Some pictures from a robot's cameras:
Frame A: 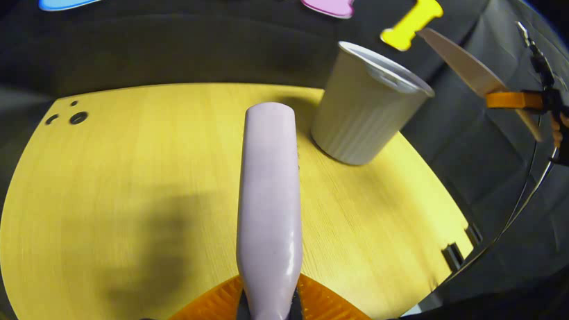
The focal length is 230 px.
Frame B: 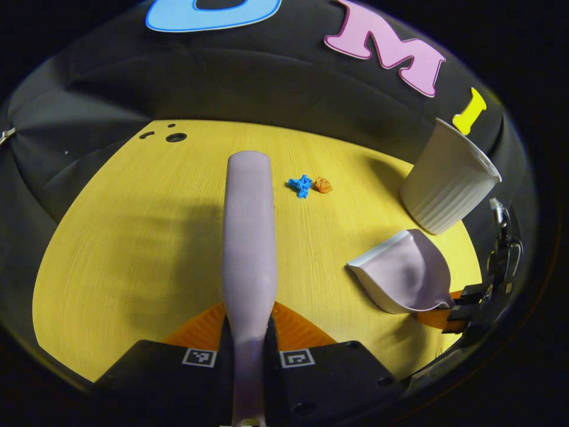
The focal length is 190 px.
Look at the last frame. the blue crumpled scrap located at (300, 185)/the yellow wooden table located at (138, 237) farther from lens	the blue crumpled scrap
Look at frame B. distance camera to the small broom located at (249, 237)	10.9 cm
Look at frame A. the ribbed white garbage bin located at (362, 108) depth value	37.3 cm
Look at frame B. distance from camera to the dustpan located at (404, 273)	25.7 cm
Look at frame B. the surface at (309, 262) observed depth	25.2 cm
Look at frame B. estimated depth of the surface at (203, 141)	37.3 cm
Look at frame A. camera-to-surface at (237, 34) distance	46.8 cm
